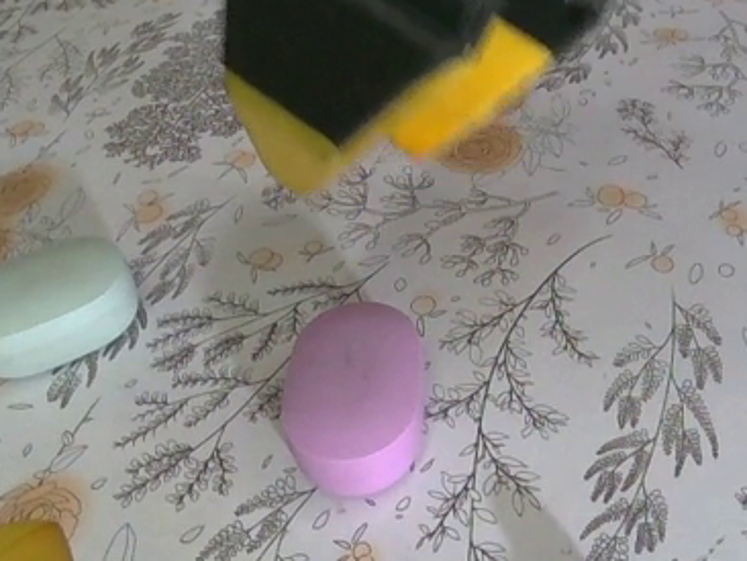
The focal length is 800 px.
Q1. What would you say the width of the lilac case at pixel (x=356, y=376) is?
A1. 0.040 metres

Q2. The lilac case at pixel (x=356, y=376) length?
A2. 0.058 metres

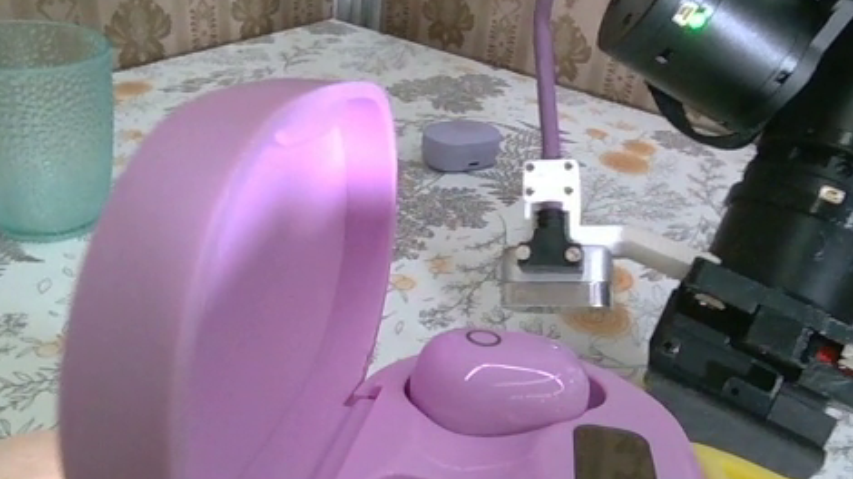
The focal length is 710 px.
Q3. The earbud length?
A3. 0.020 metres

